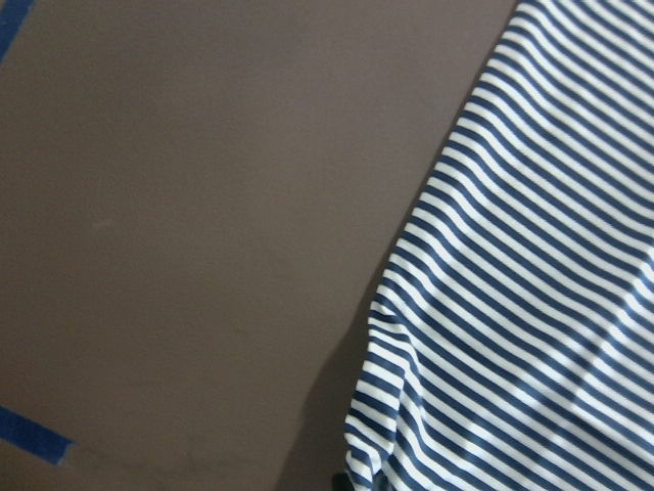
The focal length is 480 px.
**What depth does the camera see the spot at pixel [75, 320] at?**
About 0.168 m

**The spot at pixel [449, 340] closer than 0.4 m to the lens? Reply YES or NO.**
YES

**Quick one: depth of the spot at pixel [392, 390]?**
About 0.164 m

